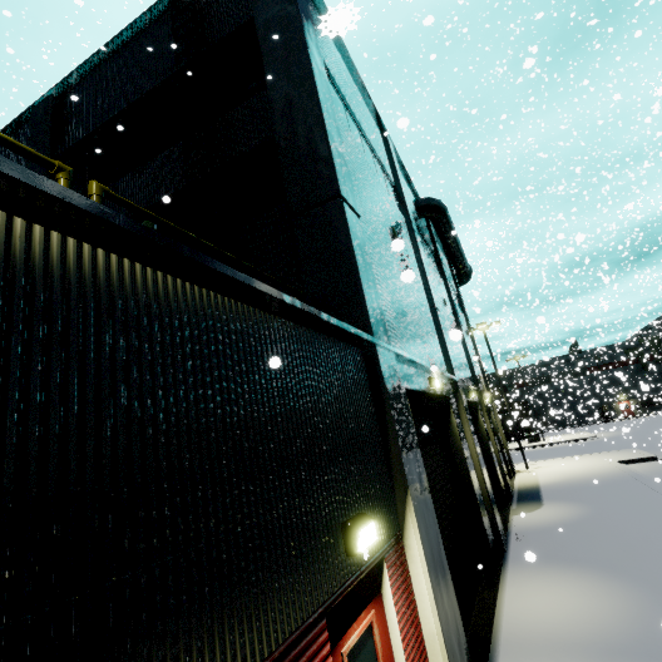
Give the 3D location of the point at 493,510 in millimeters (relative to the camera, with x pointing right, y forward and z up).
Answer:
(4649, 11943, -5157)

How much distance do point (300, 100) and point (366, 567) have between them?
287 inches

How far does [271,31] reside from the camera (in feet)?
25.6

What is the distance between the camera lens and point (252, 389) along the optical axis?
10.3 feet

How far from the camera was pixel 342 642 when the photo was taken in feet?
11.5

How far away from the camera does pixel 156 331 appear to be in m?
2.38

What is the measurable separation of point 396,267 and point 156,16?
357 inches

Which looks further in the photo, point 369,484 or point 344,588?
point 369,484

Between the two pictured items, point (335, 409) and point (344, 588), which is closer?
point (344, 588)

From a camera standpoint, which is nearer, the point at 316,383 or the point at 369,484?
the point at 316,383

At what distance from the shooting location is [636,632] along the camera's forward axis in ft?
22.1

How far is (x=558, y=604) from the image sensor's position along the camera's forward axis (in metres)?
8.07

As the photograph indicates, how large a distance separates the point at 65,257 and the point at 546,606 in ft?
32.8

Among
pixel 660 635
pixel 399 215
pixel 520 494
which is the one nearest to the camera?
pixel 660 635

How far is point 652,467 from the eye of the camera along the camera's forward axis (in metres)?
21.8

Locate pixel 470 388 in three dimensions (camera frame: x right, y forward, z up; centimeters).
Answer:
(570, 1680, -231)

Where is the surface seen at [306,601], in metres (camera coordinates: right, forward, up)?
(-0.19, 3.02, -1.99)

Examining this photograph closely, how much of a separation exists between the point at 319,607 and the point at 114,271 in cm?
285

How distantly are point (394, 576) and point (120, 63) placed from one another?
1318 cm

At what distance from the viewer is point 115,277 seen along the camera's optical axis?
7.28 ft

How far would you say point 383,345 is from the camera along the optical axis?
5.97 metres

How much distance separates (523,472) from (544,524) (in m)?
13.8

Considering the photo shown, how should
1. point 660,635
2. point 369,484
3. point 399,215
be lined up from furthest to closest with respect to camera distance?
point 399,215, point 660,635, point 369,484
